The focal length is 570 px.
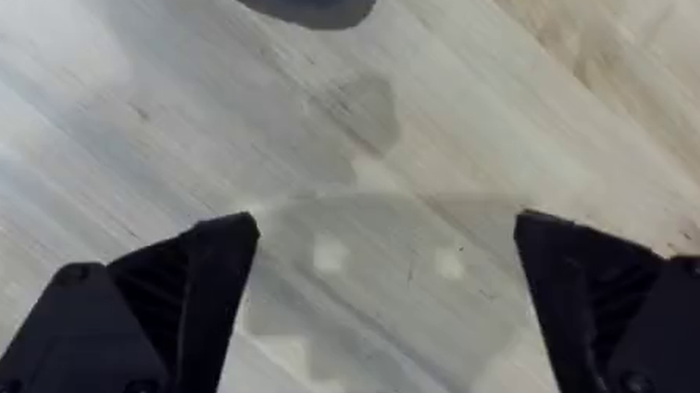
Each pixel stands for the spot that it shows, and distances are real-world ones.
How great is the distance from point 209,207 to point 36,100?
0.12 metres

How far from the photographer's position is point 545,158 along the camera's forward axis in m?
0.39

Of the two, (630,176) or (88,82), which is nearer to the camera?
(88,82)

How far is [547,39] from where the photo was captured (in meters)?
0.39

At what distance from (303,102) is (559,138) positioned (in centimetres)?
17.9

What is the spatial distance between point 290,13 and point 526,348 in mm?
279

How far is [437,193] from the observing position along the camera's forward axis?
0.39 meters

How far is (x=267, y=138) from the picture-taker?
14.83 inches

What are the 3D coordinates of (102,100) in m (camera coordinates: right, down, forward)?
(-0.155, -0.060, 0.368)

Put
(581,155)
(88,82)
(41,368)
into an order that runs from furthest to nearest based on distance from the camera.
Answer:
(581,155), (88,82), (41,368)

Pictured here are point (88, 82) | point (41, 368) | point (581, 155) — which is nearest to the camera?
point (41, 368)

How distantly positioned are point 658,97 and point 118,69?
36.7 cm

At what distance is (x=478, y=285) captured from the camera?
0.39 metres

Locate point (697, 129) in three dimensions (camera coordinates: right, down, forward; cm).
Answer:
(25.1, -4.9, 39.9)

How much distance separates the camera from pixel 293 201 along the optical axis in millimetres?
380

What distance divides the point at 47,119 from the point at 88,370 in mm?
296

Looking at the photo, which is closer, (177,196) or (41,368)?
(41,368)

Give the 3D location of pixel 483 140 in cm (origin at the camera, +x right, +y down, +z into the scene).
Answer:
(9.1, -3.9, 38.8)

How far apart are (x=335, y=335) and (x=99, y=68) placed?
229 mm

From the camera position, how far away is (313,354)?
38.5 cm

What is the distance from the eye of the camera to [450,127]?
386 millimetres

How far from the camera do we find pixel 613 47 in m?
0.39

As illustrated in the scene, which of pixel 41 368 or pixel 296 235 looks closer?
pixel 41 368
